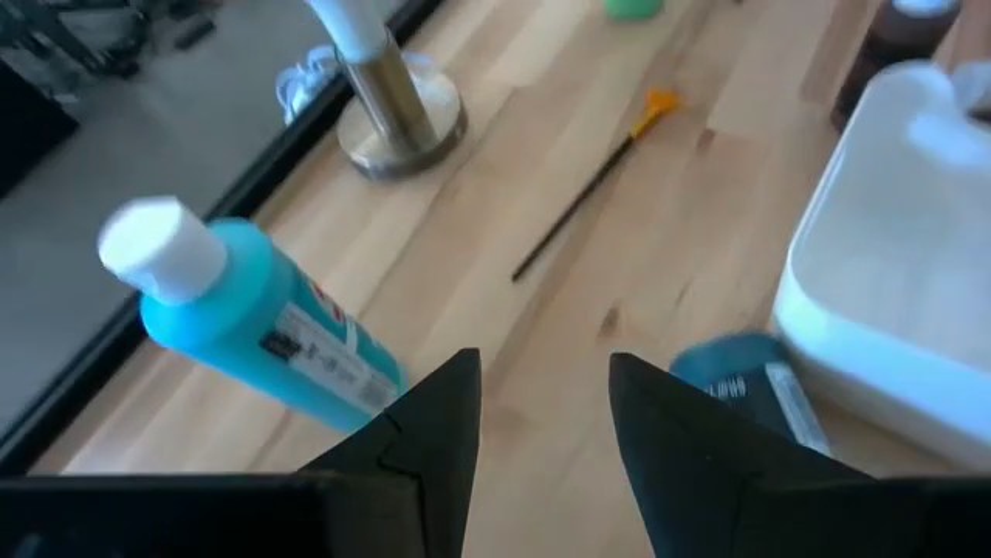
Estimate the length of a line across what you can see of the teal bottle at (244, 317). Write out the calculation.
Physical size ≈ 4.5 cm
Edge pixels: (202, 362), (295, 265)
Apparent size = sqrt((295 - 202)^2 + (362 - 265)^2) = 134 px
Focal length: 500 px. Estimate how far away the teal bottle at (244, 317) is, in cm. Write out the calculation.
Depth = focal length * physical size / apparent size = 500 * 4.5 / 134 = 16.8 cm
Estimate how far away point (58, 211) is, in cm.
182.8
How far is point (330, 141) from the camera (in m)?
0.402
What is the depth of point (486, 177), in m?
0.348
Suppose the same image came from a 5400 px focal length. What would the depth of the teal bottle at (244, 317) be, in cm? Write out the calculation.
Depth = focal length * physical size / apparent size = 5400 * 4.5 / 134 = 181.3 cm
